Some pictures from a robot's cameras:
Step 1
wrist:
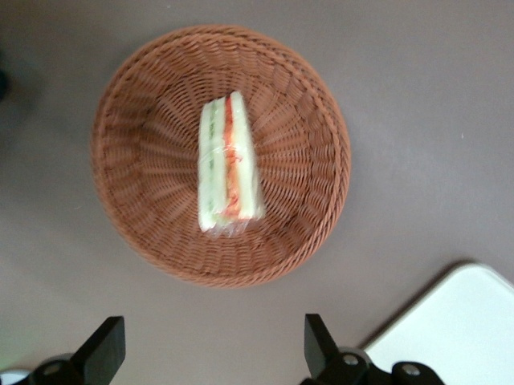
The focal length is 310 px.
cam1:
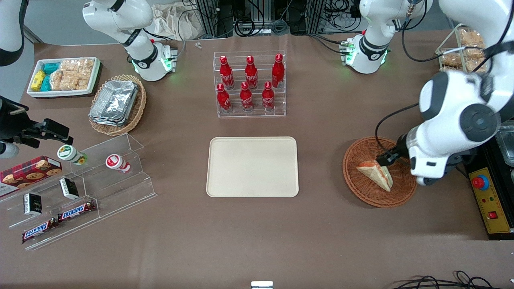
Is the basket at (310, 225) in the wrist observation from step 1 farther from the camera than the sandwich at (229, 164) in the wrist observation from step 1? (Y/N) Y
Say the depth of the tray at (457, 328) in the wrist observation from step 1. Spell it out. forty-two centimetres
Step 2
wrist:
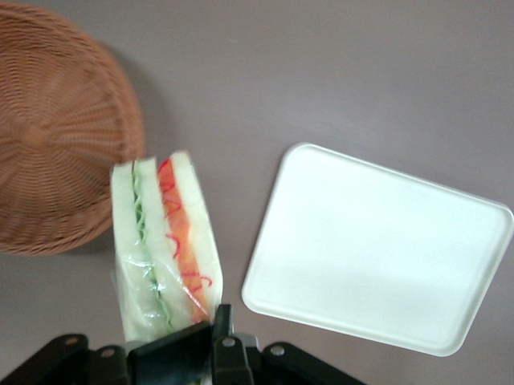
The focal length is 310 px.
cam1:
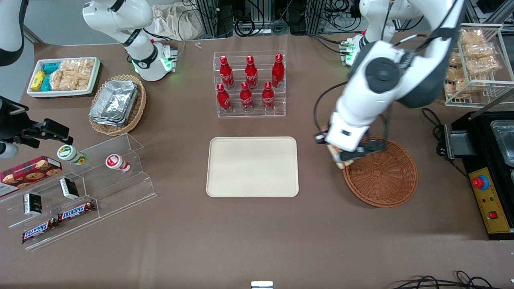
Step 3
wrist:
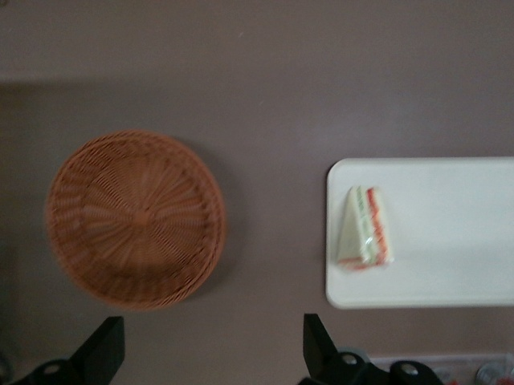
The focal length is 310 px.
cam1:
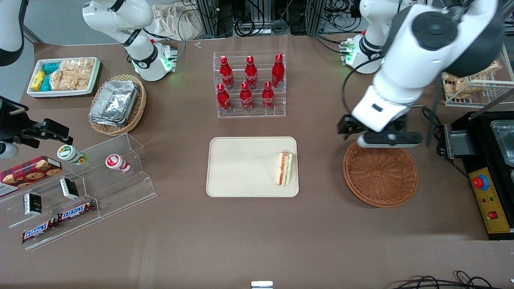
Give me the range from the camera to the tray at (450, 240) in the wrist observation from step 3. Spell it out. fifty-five centimetres
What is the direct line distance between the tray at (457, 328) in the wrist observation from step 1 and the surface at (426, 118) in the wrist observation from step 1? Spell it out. twenty-nine centimetres
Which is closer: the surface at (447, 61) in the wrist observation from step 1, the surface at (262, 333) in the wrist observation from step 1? the surface at (447, 61) in the wrist observation from step 1
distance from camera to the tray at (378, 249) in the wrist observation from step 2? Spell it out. forty-seven centimetres
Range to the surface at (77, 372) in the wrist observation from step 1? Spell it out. eleven centimetres
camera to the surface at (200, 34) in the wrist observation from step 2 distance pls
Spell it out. forty-one centimetres
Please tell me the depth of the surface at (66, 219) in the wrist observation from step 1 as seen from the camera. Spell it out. forty-four centimetres
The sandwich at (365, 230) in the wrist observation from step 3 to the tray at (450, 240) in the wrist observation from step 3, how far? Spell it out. eighteen centimetres
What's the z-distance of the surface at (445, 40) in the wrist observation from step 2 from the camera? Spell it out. forty-three centimetres
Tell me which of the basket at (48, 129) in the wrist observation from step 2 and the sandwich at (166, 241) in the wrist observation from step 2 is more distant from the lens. the basket
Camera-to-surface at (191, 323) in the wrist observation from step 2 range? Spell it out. fourteen centimetres
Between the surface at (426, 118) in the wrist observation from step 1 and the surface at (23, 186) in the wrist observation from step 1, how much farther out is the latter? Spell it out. seven centimetres
